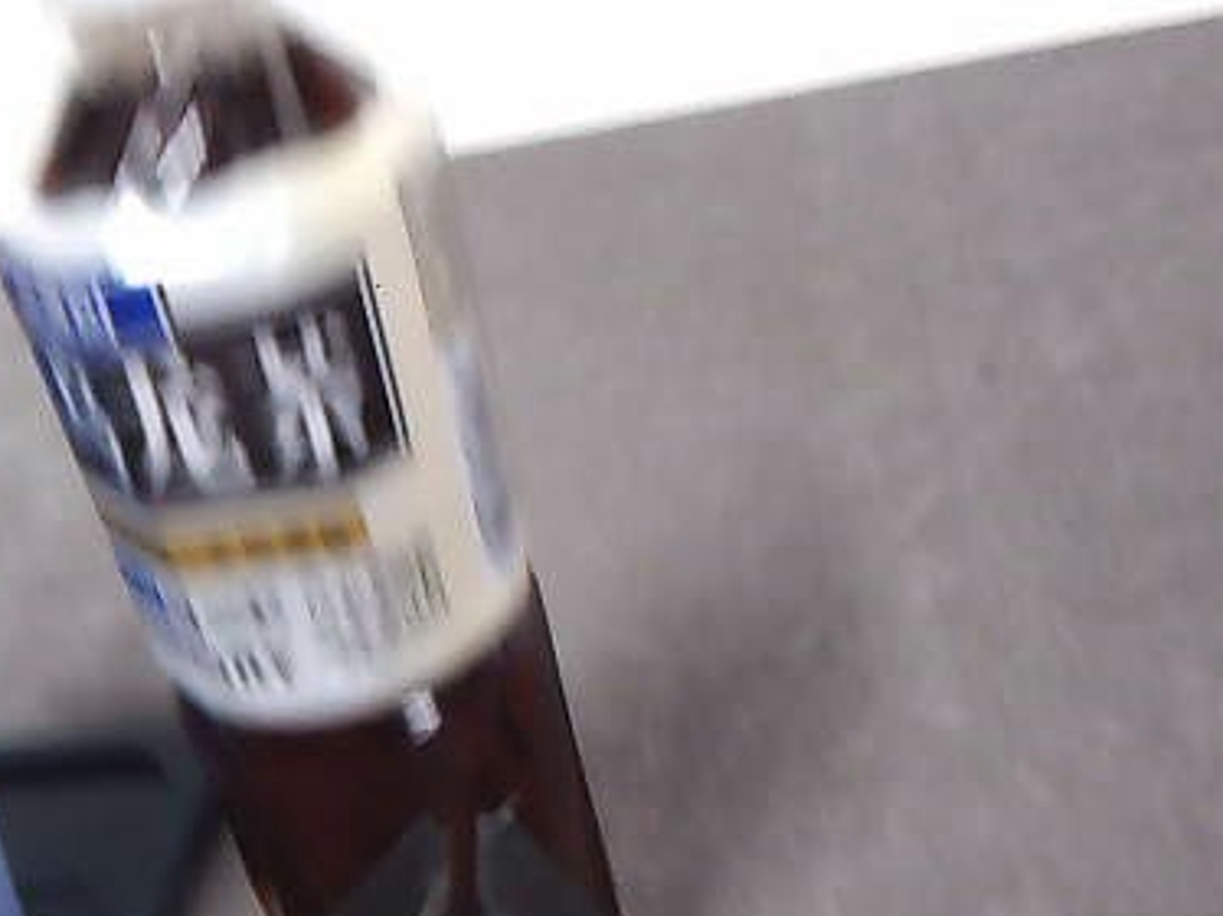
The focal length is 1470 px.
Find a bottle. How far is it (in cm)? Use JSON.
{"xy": [227, 266], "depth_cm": 17.5}
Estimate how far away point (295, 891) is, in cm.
23.2
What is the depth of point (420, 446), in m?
0.194
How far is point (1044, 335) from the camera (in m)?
0.447
